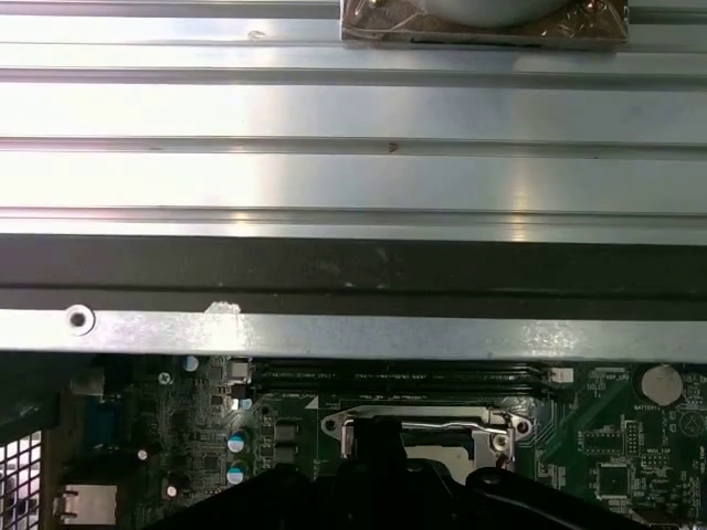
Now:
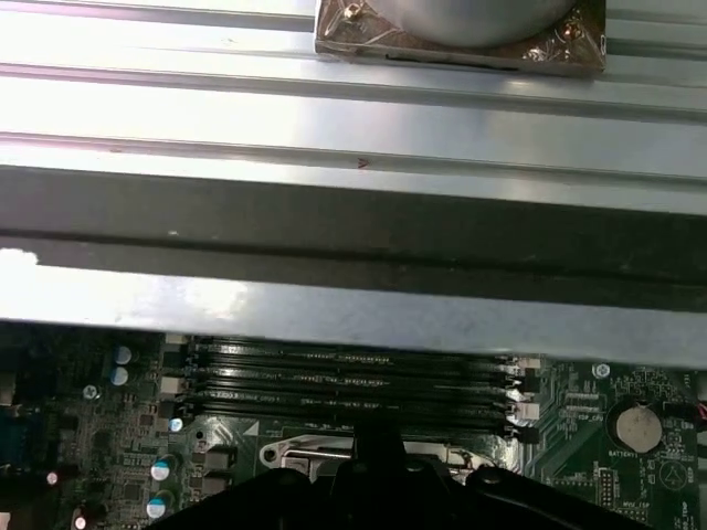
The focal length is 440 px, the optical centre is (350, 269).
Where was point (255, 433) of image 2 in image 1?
[316, 406]
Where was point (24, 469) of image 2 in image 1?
[114, 448]
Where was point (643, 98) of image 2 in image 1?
[665, 67]
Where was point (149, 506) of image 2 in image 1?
[229, 474]
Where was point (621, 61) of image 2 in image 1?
[646, 30]
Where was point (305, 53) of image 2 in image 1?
[331, 41]
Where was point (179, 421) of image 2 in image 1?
[249, 400]
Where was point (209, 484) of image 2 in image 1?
[279, 452]
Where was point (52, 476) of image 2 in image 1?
[142, 453]
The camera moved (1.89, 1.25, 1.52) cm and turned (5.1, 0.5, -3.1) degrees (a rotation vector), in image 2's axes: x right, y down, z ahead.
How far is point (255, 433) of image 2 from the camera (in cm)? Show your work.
Match in image 1: (316, 406)
Lens distortion: small
With the camera's turn undone = (316, 406) rotated by (-5.1, -0.5, 3.1) degrees = (302, 448)
Parallax in x = 302 - 255 = 47 px
Pixels from centre = 302 - 350 = -48 px
Depth = (focal length * move right - pixels from centre * move ahead) / parallax = (440 * 1.89 - (-48) * 1.52) / 47 = (831.6 - (-72.96)) / 47 = 904.56 / 47 = 19.2 cm
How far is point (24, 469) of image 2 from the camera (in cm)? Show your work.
Match in image 1: (114, 448)
Lens distortion: small
With the camera's turn undone = (114, 448) rotated by (-5.1, -0.5, 3.1) degrees = (88, 482)
Parallax in x = 88 - 24 = 64 px
Pixels from centre = 88 - 350 = -262 px
Depth = (focal length * move right - pixels from centre * move ahead) / parallax = (440 * 1.89 - (-262) * 1.52) / 64 = (831.6 - (-398.24)) / 64 = 1229.84 / 64 = 19.2 cm
